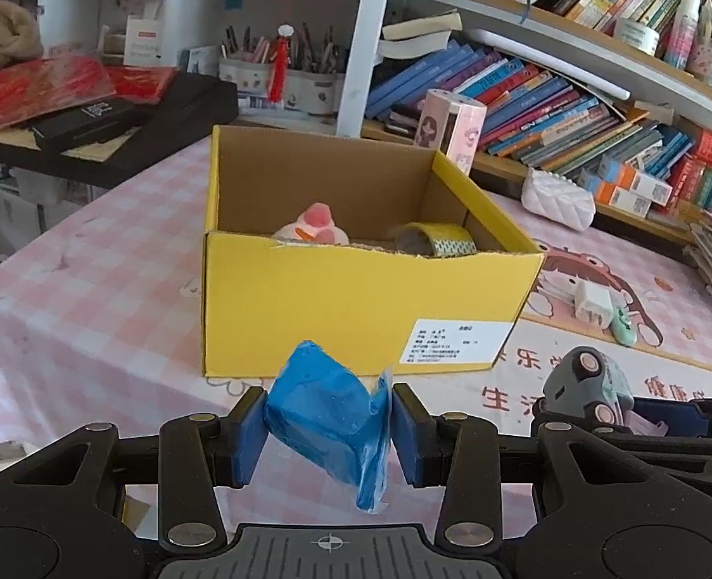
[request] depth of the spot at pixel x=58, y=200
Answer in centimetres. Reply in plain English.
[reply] The spot at pixel x=58, y=200 is at a depth of 102.6 cm.
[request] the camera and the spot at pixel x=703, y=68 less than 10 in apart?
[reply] no
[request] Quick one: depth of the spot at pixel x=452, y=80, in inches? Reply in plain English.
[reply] The camera is separated from the spot at pixel x=452, y=80 by 30.5 in.
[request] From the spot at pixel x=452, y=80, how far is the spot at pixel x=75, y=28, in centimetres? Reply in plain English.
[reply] The spot at pixel x=452, y=80 and the spot at pixel x=75, y=28 are 94.9 cm apart.
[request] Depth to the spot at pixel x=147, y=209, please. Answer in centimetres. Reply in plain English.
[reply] Along the camera's viewing axis, the spot at pixel x=147, y=209 is 49.0 cm out.
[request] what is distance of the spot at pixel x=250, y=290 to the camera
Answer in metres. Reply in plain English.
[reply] In this image, the depth of the spot at pixel x=250, y=290 is roughly 0.281 m.
